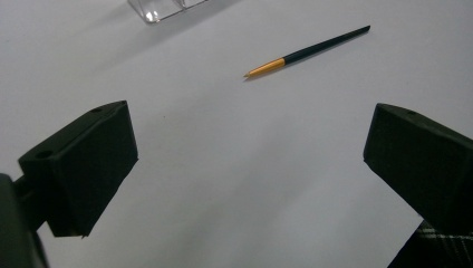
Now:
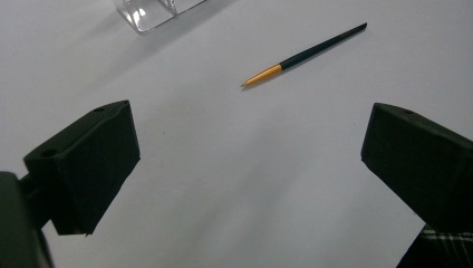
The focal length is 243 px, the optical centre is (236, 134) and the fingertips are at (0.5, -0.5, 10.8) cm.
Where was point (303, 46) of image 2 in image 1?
[307, 43]
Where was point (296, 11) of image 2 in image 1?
[301, 11]
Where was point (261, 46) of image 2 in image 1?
[265, 41]
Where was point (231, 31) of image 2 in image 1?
[237, 27]
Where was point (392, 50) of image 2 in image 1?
[394, 52]
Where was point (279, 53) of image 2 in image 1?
[282, 48]
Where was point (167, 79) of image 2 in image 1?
[172, 67]
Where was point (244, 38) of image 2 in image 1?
[249, 33]
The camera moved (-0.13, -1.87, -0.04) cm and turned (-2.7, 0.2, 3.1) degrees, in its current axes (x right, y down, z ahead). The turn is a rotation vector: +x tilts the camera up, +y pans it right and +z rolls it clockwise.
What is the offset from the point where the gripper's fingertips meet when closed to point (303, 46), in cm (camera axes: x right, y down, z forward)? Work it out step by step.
Same point in image 1: (307, 43)
Lens distortion: small
Corrected for the turn = (307, 43) rotated by (2.7, -0.2, -3.1) degrees = (302, 26)
Parallax in y = 26 - 46 = -20 px
Pixels from centre = 26 - 134 = -108 px
Depth = (focal length * move down - pixels from centre * move ahead) / parallax = (243 * (-1.87) - (-108) * (-0.04)) / (-20) = (-454.41 - 4.32) / (-20) = -458.73 / (-20) = 22.9 cm
Right of the camera = (x - centre x) * depth / focal length = (303 - 236) * 22.9 / 243 = 6.3 cm
Down from the camera = (y - centre y) * depth / focal length = (46 - 134) * 22.9 / 243 = -8.3 cm
From the fingertips = (right, down, depth) - fingertips = (6.3, -8.3, 22.9) - (0.5, -0.5, 10.8) = (5.8, -7.8, 12.1) cm
Between the fingers? no
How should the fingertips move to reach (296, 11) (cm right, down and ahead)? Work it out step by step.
Same point in image 1: (301, 11)
Lens distortion: small
Corrected for the turn = (301, 11) rotated by (2.7, -0.2, -3.1) degrees = (295, -7)
Parallax in y = -7 - 11 = -18 px
Pixels from centre = -7 - 134 = -141 px
Depth = (focal length * move down - pixels from centre * move ahead) / parallax = (243 * (-1.87) - (-141) * (-0.04)) / (-18) = (-454.41 - 5.64) / (-18) = -460.05 / (-18) = 25.6 cm
Right of the camera = (x - centre x) * depth / focal length = (296 - 236) * 25.6 / 243 = 6.3 cm
Down from the camera = (y - centre y) * depth / focal length = (11 - 134) * 25.6 / 243 = -13.0 cm
From the fingertips = (right, down, depth) - fingertips = (6.3, -13.0, 25.6) - (0.5, -0.5, 10.8) = (5.8, -12.5, 14.8) cm
Between the fingers? no
